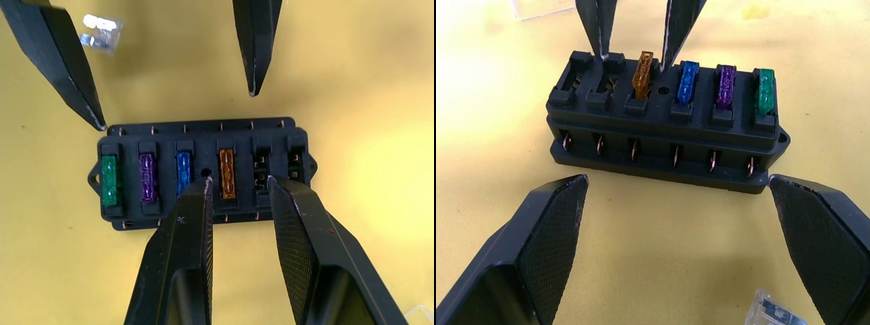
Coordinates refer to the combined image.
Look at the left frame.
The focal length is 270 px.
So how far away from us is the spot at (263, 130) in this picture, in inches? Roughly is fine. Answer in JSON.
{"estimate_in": 5}
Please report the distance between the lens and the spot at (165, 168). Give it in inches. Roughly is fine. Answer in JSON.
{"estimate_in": 5}
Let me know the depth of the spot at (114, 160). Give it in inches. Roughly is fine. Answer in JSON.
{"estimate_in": 5}
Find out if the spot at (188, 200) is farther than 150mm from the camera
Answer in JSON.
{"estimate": false}
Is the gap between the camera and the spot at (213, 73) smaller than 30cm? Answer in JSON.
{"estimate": true}
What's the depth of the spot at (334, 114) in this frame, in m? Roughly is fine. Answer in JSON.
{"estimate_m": 0.14}
